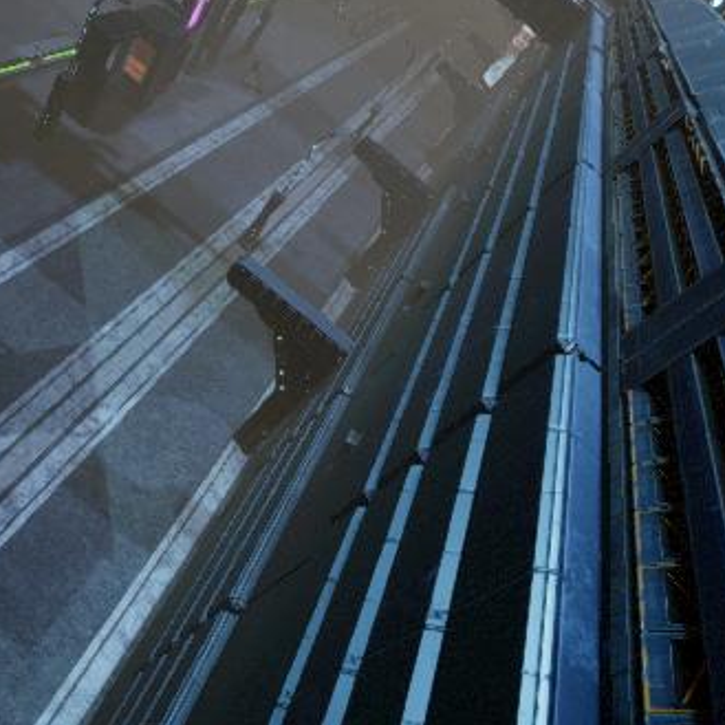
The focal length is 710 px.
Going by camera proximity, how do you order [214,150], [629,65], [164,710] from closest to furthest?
1. [164,710]
2. [629,65]
3. [214,150]

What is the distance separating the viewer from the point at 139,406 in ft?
61.7

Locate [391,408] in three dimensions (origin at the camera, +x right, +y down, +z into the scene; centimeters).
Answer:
(32, 68, 1011)

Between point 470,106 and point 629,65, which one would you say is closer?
point 629,65

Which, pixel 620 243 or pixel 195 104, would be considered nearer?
pixel 620 243

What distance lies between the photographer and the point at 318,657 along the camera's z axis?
5.85 metres

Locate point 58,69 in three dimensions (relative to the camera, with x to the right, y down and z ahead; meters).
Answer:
(-12.86, -12.29, 28.59)

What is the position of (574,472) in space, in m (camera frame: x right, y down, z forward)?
(1.41, 0.79, 5.24)

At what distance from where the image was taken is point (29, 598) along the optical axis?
44.4 feet

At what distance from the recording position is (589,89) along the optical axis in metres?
16.5

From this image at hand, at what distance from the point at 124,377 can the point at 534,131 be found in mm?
12230

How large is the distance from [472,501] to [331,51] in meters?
47.6

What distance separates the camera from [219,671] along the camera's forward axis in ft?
27.9

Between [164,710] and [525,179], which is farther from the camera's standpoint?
[525,179]

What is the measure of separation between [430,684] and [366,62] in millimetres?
52115

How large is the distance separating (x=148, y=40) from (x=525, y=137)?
1590 cm

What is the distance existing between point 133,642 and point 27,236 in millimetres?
12538

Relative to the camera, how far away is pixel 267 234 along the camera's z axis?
28908mm

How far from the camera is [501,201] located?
1505cm

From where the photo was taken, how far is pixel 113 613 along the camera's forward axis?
14.6 meters

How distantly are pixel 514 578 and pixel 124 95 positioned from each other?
28.7 m

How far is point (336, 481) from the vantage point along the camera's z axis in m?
10.6

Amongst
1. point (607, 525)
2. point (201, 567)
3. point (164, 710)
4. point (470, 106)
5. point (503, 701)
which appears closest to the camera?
point (503, 701)
